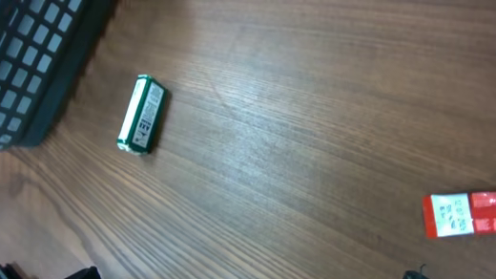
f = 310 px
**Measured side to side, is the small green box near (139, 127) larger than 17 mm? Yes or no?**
yes

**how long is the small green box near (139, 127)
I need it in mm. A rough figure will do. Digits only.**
99

